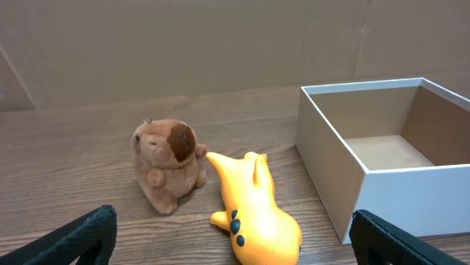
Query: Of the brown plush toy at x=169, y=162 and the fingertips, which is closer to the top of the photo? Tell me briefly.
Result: The brown plush toy at x=169, y=162 is closer to the top edge than the fingertips.
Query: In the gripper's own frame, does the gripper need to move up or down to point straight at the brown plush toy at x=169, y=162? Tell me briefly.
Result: It's down.
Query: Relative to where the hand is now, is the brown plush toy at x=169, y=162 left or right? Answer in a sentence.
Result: To center on the brown plush toy at x=169, y=162, the arm must translate left.
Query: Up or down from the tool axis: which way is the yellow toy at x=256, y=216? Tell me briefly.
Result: Go down.
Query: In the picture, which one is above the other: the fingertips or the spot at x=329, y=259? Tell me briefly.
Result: The fingertips appear above the spot at x=329, y=259 in the picture.
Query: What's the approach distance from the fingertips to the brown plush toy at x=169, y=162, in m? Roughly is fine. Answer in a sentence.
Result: The gripper's remaining advance to be level with the brown plush toy at x=169, y=162 is 0.15 m.
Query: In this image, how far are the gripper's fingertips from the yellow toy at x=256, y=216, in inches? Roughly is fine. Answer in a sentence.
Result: From the fingertips, the distance to the yellow toy at x=256, y=216 comes to 5 in.
